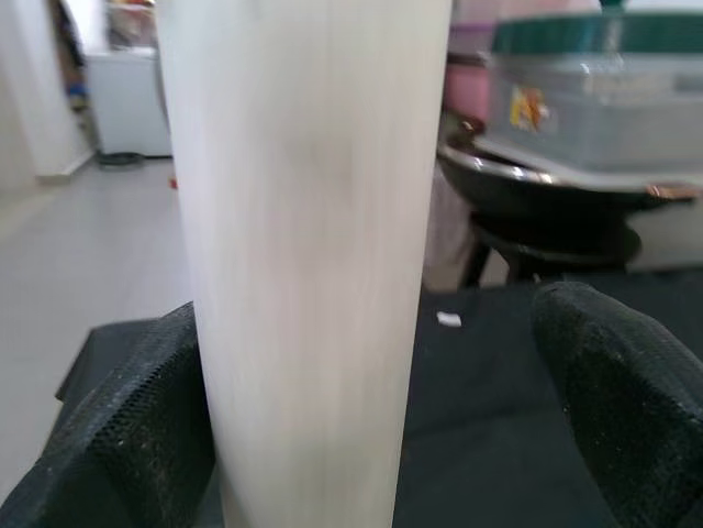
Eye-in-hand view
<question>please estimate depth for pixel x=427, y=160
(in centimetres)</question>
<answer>Approx. 6 centimeters</answer>
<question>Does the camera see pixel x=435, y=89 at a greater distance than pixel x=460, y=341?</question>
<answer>Nope</answer>
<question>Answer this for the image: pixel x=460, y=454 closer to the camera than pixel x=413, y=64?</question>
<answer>Nope</answer>
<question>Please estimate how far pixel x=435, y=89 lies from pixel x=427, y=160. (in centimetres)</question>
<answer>Approx. 1 centimeter</answer>
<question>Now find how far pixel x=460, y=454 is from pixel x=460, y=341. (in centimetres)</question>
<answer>Approx. 12 centimeters</answer>
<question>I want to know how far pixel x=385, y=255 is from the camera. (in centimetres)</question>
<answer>Approx. 6 centimeters</answer>
